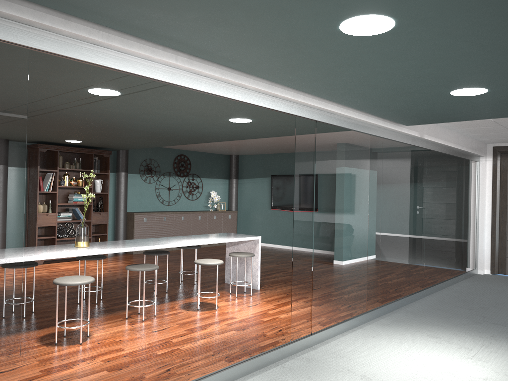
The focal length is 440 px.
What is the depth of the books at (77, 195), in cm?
791.3
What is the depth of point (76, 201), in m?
7.899
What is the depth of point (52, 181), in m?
7.477
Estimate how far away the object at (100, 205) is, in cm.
819.6
